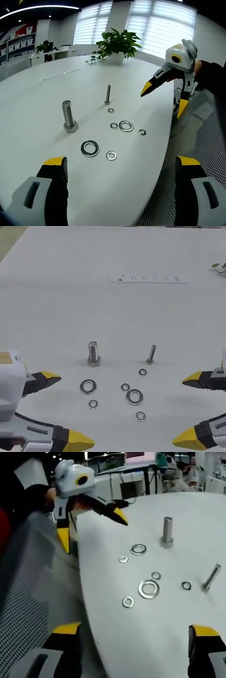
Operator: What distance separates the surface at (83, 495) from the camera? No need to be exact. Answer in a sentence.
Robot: From where the picture was taken, the surface at (83, 495) is about 24 cm away.
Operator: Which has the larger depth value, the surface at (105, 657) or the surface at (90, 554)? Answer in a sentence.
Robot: Between the surface at (105, 657) and the surface at (90, 554), the more distant from the lens is the surface at (90, 554).
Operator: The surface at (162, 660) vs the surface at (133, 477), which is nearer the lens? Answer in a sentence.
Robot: Comparing the surface at (162, 660) with the surface at (133, 477), the nearer to the camera is the surface at (162, 660).
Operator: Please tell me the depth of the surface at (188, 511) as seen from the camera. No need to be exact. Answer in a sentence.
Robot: Measured from the camera, the surface at (188, 511) is 36 cm away.
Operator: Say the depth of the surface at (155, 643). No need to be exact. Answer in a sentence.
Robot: From where the picture was taken, the surface at (155, 643) is about 13 cm away.
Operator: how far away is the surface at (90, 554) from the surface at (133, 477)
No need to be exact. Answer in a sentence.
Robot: Going straight from the surface at (133, 477) to the surface at (90, 554) covers 206 cm.
